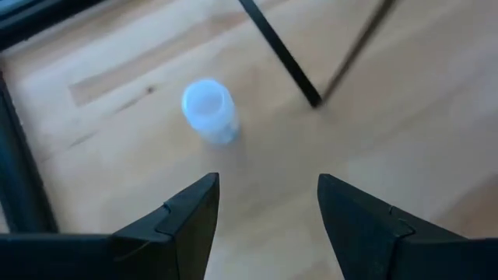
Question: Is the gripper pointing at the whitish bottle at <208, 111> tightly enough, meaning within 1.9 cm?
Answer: Nope.

